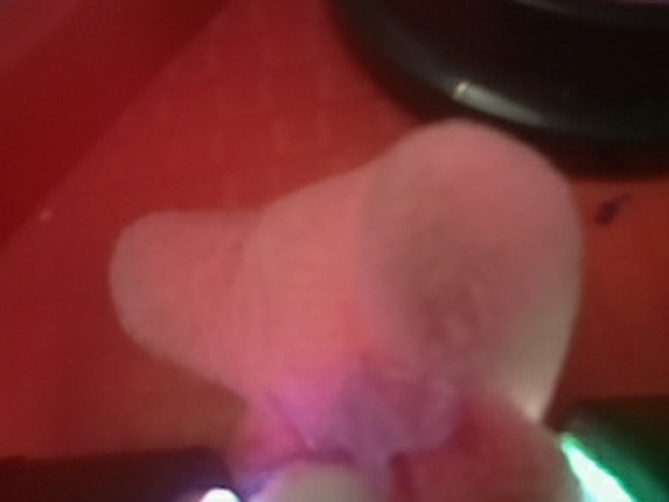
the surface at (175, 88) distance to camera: 9.4 cm
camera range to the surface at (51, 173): 9.0 cm
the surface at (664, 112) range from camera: 7.3 cm
